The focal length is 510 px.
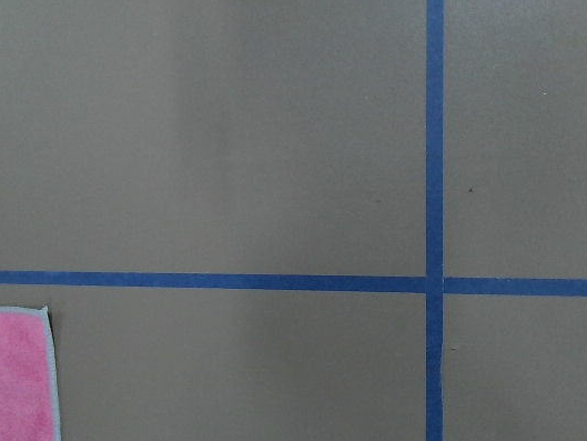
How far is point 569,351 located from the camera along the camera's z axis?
0.985 feet

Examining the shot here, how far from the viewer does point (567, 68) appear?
0.300 metres

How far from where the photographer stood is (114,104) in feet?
1.192

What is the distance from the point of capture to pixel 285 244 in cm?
33.6

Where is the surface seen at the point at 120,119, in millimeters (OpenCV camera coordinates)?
(-123, -72, 362)

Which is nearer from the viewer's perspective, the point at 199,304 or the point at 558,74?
the point at 558,74

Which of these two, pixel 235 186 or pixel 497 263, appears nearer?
pixel 497 263

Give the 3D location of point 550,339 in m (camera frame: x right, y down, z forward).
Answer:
(0.151, 0.070, 0.302)

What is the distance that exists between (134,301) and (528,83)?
29.1 centimetres

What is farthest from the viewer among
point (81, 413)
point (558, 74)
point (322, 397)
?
point (81, 413)

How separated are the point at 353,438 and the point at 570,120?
234 mm

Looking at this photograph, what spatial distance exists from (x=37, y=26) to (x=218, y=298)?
243mm

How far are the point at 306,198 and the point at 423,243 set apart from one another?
79mm

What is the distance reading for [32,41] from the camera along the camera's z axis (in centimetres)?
37.8

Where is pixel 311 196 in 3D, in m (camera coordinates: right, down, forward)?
(0.011, -0.016, 0.333)

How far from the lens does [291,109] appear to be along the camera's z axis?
335 mm

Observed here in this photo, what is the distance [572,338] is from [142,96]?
315 mm

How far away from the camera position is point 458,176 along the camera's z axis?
1.028 ft

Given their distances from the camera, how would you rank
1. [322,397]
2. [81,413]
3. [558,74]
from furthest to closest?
[81,413] → [322,397] → [558,74]

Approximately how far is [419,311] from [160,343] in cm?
17.8

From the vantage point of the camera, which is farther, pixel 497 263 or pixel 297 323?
pixel 297 323

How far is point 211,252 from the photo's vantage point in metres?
0.347

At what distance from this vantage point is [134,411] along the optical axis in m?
0.361
